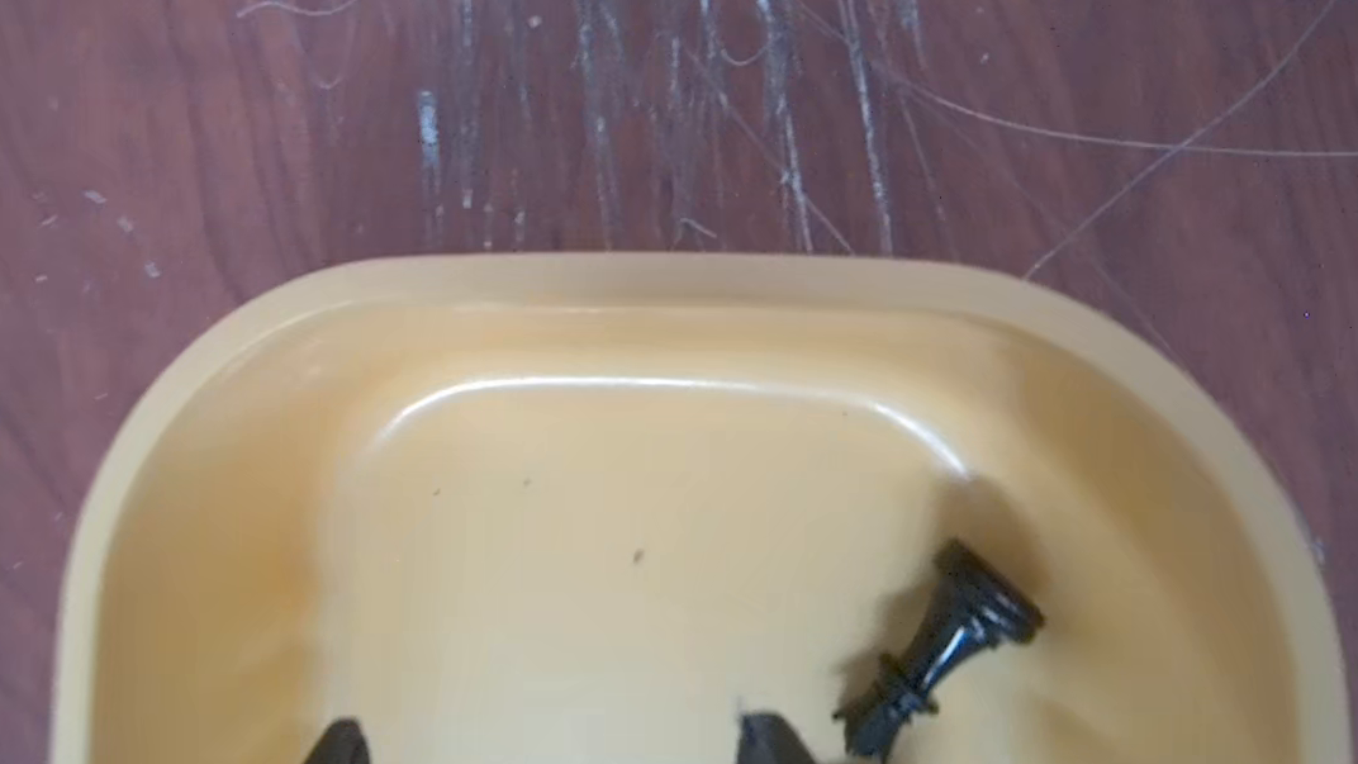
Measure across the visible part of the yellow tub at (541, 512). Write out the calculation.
True size ≈ 16.4 cm
Opposite edges: (58, 657), (1339, 657)
Size in the image = 1339 − 58 = 1281 px
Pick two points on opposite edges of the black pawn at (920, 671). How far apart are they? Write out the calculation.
True size ≈ 4.3 cm
Opposite edges: (851, 753), (1001, 578)
Size in the image = √((1001 − 851)² + (753 − 578)²) = 230 px
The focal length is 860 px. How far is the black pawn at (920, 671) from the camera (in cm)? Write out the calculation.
Depth = focal length × true size / size in the image = 860 × 4.3 / 230 = 16.1 cm
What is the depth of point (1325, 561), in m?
0.160
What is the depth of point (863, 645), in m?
0.167
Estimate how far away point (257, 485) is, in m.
0.161
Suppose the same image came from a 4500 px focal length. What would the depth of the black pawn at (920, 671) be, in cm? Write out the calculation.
Depth = focal length × true size / size in the image = 4500 × 4.3 / 230 = 84.1 cm
